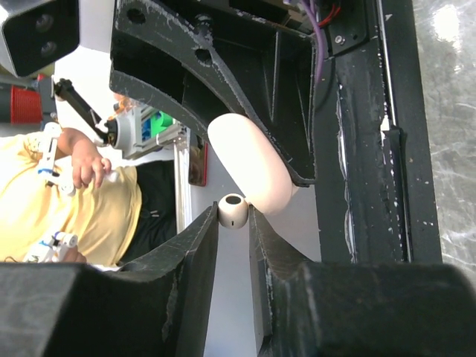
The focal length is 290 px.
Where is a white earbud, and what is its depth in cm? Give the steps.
Location: (233, 207)
Opposite edges: (233, 194), (233, 228)
Size in the image = 228 - 194 = 34 px
Real size ≈ 1.7 cm
Depth = focal length × real size / size in the image = 290 × 1.7 / 34 = 14.5 cm
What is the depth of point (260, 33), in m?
0.149
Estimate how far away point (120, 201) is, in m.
0.982
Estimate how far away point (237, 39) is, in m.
0.150
